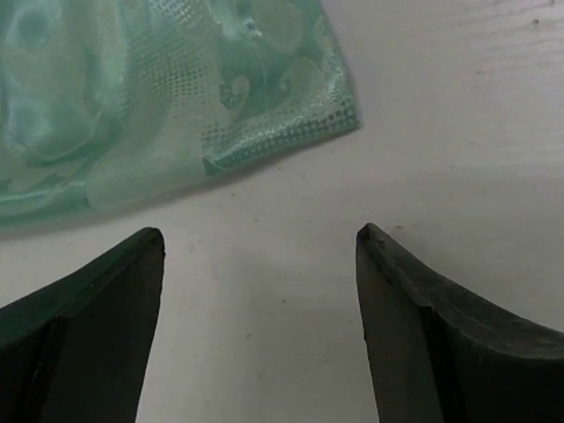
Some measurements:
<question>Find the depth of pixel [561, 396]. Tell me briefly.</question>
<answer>About 4.7 cm from the camera.</answer>
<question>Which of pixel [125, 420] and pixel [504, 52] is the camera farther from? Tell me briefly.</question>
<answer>Pixel [504, 52], I'd say.</answer>
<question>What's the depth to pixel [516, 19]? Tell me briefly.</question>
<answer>The camera is 13.6 cm from pixel [516, 19].</answer>
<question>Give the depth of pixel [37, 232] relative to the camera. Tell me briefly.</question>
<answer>23.9 cm, roughly.</answer>
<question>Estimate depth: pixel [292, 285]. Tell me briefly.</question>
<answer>About 18.1 cm from the camera.</answer>
